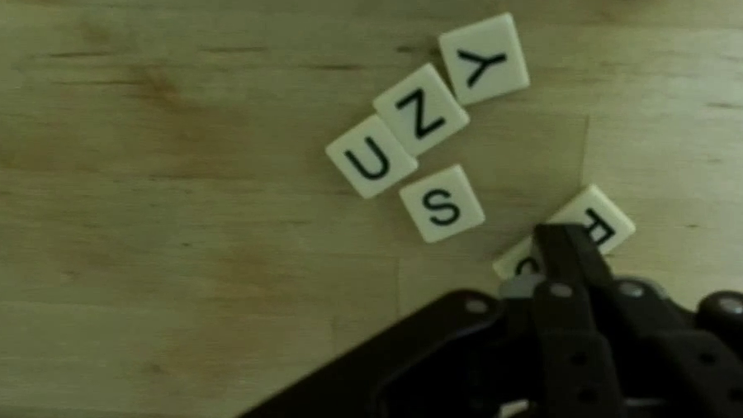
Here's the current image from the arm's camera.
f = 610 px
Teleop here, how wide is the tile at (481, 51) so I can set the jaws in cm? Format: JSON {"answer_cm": 1.9}
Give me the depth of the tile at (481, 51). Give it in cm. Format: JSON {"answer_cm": 14.9}
